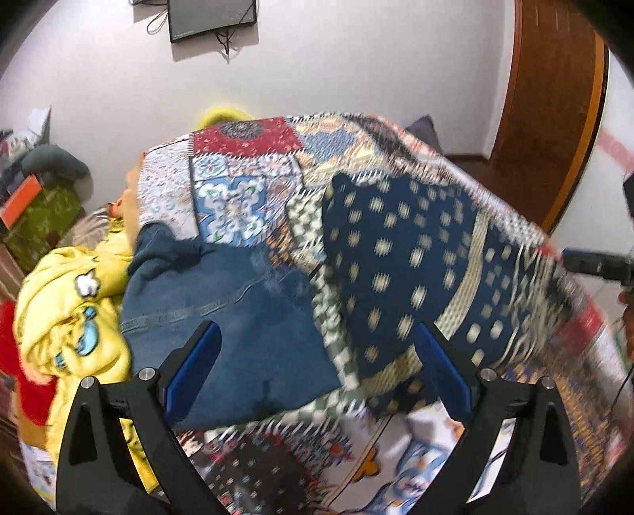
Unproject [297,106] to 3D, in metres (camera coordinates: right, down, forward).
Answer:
(-0.100, -0.769, 1.087)

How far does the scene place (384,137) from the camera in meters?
0.506

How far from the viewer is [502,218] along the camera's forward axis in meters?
0.379

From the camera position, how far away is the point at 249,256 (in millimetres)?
351

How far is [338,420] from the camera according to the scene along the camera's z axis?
16.7cm

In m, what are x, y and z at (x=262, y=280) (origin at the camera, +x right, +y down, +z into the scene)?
(-0.070, 0.033, 0.309)

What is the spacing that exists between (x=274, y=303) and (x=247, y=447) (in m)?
0.162

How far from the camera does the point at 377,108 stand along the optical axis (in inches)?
47.41

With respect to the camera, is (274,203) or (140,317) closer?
(140,317)

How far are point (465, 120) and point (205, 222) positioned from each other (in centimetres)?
193.9

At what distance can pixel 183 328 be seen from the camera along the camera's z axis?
0.249 m

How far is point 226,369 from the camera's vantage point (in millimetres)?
206

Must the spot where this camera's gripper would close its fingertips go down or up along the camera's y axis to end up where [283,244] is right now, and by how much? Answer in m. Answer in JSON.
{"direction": "up", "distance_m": 0.051}

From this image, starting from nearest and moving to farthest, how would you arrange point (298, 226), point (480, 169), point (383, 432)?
point (383, 432) → point (298, 226) → point (480, 169)

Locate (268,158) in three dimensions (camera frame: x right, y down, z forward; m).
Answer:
(-0.097, -0.193, 0.450)

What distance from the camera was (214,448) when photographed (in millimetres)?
175

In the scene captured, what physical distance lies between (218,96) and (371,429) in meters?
1.287

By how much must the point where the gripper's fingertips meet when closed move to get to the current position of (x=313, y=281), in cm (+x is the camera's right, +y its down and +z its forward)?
(-0.4, -0.4, 16.0)

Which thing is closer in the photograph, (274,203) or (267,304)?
(267,304)

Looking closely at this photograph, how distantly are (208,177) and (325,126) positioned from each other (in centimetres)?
30.9

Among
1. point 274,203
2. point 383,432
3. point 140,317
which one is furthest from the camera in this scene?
point 274,203

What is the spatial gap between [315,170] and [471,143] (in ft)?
6.248

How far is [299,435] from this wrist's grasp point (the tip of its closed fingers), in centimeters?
12.0

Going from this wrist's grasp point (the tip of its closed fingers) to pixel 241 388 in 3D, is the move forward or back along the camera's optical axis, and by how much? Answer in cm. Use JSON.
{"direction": "forward", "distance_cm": 6.3}

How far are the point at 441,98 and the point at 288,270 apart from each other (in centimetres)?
166.1

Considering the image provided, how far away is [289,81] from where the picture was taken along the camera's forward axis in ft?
3.189
